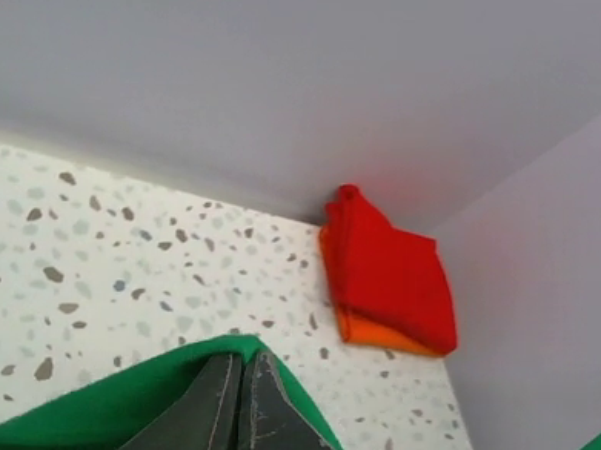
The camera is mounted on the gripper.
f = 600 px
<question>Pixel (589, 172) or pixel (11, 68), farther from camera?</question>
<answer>Checking pixel (589, 172) against pixel (11, 68), the farther from the camera turns out to be pixel (589, 172).</answer>
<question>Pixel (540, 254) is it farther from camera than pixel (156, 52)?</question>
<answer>Yes</answer>
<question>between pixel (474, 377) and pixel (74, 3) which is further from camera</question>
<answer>Of the pair pixel (474, 377) and pixel (74, 3), the one farther out is pixel (474, 377).</answer>
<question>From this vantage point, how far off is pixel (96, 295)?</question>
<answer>The scene depth at pixel (96, 295) is 60.7 centimetres.</answer>
